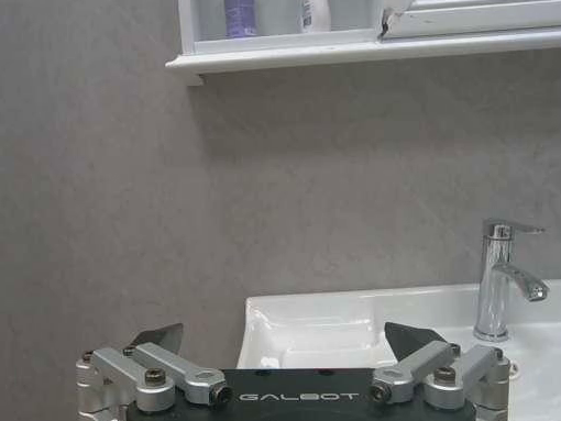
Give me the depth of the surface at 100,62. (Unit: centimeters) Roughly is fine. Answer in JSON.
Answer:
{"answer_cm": 70}
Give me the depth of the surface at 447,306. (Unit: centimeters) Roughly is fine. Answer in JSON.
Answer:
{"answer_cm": 72}
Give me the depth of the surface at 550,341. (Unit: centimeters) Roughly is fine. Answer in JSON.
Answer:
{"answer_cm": 67}
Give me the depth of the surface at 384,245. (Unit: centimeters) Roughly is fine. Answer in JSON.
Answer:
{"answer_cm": 73}
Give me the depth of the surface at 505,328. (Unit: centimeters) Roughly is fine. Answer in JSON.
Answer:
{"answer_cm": 68}
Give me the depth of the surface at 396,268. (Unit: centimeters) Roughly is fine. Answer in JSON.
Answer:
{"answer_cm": 74}
